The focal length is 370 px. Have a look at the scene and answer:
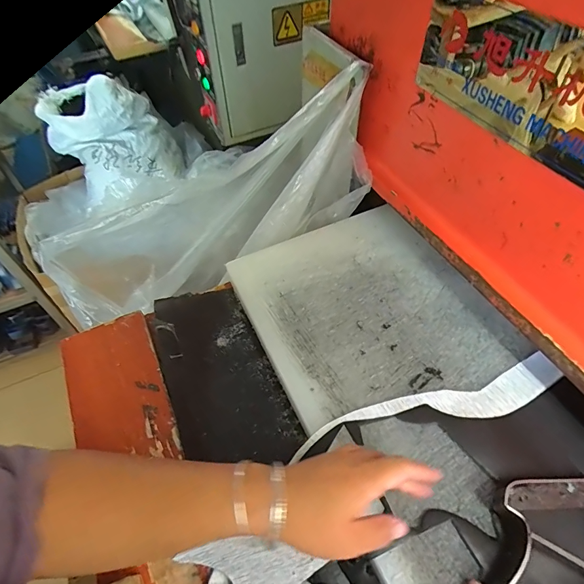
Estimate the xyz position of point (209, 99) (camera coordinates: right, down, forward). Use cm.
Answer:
(-22.2, -51.9, 100.4)

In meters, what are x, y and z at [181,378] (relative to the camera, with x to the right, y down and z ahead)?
(-0.139, 0.109, 0.468)

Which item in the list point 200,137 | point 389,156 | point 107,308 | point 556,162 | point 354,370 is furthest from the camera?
point 200,137

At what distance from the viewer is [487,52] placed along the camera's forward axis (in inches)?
14.10

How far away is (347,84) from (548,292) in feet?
1.194

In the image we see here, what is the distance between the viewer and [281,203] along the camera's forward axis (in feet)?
1.912

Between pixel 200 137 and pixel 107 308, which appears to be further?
pixel 200 137

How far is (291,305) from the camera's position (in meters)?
0.512

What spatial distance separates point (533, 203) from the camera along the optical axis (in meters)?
0.387

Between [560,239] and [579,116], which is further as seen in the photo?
[560,239]

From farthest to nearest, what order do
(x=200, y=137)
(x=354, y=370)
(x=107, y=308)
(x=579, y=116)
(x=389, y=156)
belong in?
(x=200, y=137) → (x=107, y=308) → (x=389, y=156) → (x=354, y=370) → (x=579, y=116)

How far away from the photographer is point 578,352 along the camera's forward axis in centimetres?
38.3

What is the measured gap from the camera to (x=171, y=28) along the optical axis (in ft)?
3.438

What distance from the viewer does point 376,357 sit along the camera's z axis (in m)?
0.464

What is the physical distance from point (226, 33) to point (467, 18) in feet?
2.256

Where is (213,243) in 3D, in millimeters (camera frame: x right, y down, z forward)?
(-152, -95, 722)

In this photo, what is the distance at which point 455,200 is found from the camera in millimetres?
470

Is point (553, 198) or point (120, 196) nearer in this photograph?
point (553, 198)

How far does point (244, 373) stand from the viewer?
0.489m

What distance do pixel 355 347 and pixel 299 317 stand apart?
84 mm

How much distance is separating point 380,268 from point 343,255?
0.058 meters

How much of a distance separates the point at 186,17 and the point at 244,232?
1.794ft

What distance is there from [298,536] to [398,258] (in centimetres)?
39.3
